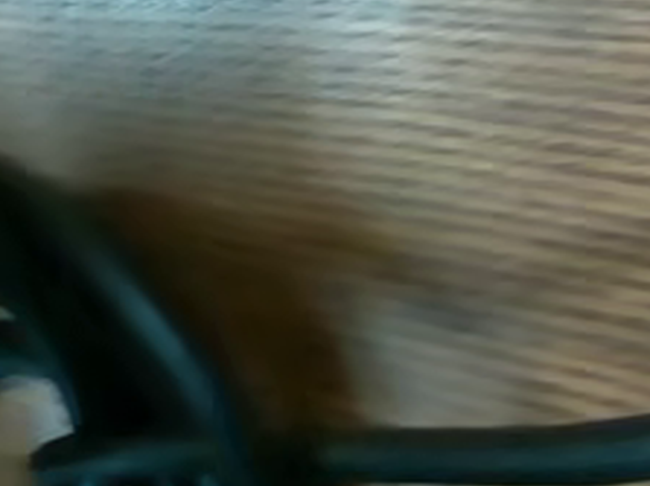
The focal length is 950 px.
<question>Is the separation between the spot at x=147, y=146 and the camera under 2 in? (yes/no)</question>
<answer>no</answer>
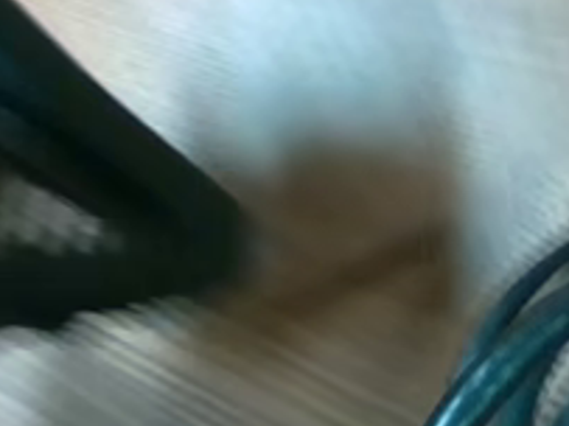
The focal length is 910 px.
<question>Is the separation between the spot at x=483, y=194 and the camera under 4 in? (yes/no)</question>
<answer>no</answer>
